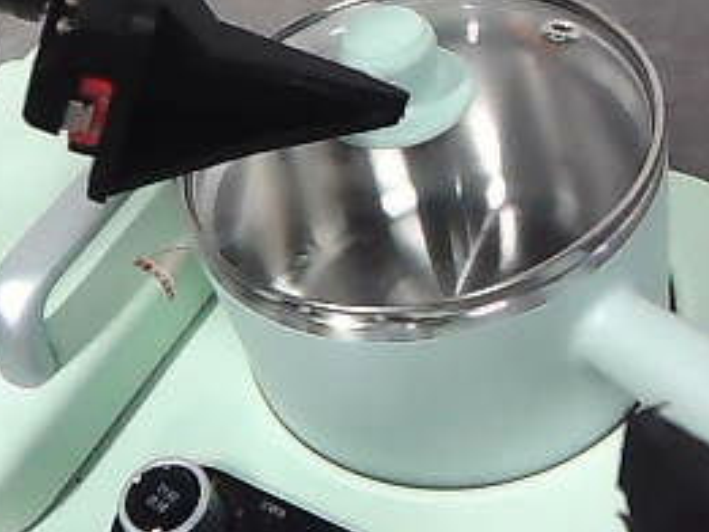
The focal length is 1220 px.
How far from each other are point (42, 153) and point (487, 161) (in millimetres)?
228

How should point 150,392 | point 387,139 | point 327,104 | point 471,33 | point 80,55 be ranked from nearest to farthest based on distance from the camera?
point 80,55, point 327,104, point 387,139, point 471,33, point 150,392

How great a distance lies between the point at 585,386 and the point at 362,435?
7.1cm

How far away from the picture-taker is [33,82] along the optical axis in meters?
0.314

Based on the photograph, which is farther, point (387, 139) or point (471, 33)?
point (471, 33)

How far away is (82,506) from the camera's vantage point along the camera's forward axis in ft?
1.451

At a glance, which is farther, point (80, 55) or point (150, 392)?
point (150, 392)

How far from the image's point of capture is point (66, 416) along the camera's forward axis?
44.1 centimetres

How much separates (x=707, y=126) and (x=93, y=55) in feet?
1.175

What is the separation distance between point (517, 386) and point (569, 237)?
1.94 inches

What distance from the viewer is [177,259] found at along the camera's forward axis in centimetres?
48.0

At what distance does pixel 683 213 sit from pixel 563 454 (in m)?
0.116

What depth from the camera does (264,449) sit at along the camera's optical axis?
0.444 meters

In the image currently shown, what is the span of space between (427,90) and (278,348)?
9.4cm

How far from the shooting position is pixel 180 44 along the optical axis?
317 mm

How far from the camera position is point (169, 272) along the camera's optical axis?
47.6cm

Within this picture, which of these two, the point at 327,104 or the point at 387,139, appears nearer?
the point at 327,104

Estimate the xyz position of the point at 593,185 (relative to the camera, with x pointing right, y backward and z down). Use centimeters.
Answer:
(7.0, -37.5, -2.4)

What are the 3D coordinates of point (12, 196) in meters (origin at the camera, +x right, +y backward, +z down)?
(-0.146, -0.512, -0.029)

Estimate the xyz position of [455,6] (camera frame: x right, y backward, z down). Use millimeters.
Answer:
(35, -430, -90)

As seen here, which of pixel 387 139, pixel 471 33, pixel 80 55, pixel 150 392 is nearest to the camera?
pixel 80 55

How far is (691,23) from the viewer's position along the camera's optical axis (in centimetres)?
63.3

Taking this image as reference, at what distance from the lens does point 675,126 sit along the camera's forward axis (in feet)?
1.933
